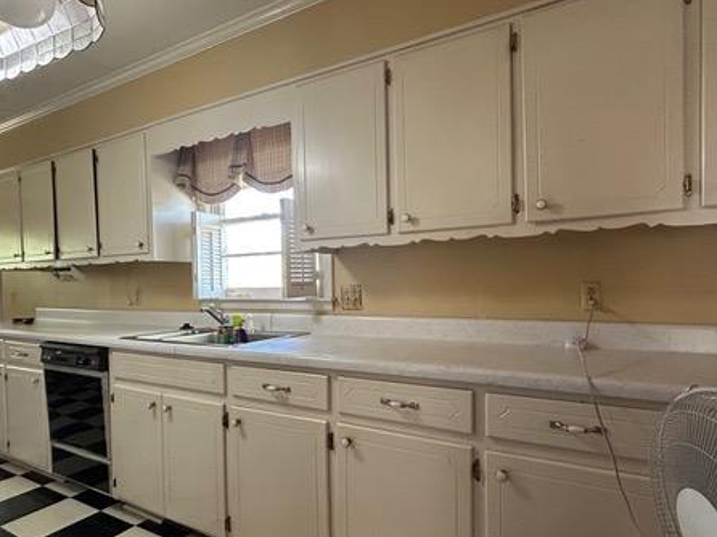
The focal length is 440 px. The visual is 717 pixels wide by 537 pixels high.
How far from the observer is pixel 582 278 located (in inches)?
65.1

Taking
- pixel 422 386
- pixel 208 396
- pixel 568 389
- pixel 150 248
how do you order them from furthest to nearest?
pixel 150 248 > pixel 208 396 > pixel 422 386 > pixel 568 389

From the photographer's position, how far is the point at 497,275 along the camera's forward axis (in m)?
1.84

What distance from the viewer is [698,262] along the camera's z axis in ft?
4.79

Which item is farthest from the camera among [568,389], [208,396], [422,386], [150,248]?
[150,248]

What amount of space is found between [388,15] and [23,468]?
3512 millimetres

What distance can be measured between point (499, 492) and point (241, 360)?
109 cm

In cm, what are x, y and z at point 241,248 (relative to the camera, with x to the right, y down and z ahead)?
(-72, -11, 281)

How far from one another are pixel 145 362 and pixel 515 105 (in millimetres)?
1975

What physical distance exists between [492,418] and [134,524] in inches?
77.6

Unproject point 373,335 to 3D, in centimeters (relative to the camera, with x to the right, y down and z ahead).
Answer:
(8, 33, 211)

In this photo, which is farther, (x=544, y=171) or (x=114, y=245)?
(x=114, y=245)

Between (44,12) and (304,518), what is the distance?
1965 millimetres

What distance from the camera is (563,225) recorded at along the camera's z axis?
57.8 inches

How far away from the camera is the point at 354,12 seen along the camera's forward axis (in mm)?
2099

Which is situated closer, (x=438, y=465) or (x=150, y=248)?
(x=438, y=465)

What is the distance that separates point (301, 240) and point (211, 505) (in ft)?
4.04

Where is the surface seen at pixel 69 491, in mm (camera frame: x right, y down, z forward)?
(-1687, 1318, 2603)

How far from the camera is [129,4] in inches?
91.9

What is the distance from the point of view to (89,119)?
10.8ft

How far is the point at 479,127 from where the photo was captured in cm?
162

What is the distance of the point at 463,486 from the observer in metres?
1.29

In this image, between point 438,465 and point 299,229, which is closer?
point 438,465
